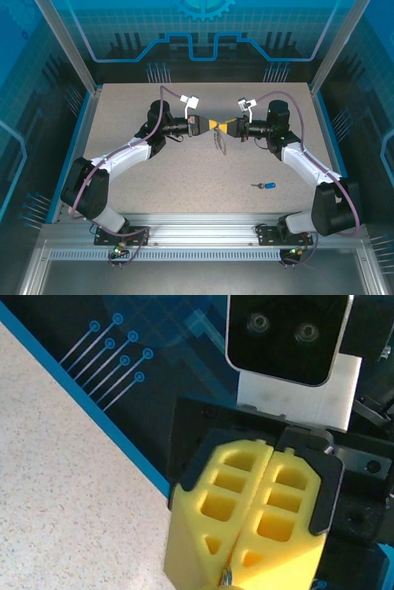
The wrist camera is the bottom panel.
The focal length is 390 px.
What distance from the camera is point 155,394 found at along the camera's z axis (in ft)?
2.254

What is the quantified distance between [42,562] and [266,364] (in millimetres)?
353

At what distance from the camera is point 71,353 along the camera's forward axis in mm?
692

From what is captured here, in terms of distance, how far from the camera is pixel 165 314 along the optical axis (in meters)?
0.640

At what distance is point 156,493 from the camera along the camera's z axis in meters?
0.663

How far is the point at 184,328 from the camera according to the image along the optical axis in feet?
2.105

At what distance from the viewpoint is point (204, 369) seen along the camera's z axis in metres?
0.657

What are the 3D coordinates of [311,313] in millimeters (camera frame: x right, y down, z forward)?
(39, -44, 133)

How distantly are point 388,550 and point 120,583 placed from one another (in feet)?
1.693

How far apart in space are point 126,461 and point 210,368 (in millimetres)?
211

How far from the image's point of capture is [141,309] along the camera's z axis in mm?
644

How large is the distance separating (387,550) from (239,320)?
27.81 inches

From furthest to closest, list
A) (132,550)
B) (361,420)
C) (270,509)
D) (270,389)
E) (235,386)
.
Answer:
(235,386) > (132,550) > (361,420) > (270,389) > (270,509)

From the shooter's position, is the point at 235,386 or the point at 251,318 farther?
the point at 235,386

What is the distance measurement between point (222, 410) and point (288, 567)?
7.9 cm

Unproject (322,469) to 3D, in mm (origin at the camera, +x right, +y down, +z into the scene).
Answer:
(45, 10, 134)

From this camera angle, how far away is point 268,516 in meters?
0.120

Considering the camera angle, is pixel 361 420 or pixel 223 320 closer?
pixel 361 420

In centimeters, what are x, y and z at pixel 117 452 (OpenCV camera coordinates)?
(-13.2, 1.8, 65.0)

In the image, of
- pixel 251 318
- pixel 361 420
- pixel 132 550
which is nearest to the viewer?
pixel 251 318

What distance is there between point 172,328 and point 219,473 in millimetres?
551

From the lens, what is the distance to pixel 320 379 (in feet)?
0.479

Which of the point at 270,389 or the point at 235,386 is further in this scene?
the point at 235,386
